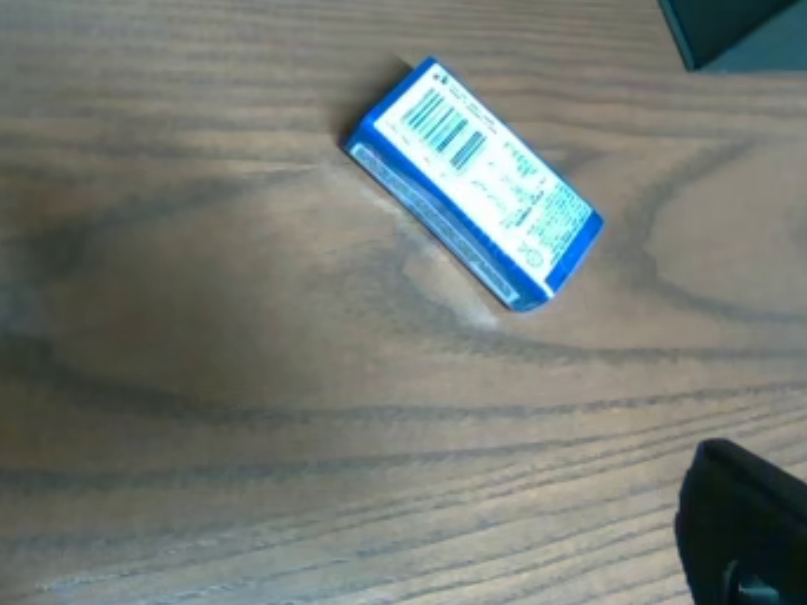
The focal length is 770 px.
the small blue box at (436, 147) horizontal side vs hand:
Right
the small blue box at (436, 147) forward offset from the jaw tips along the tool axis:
14 centimeters
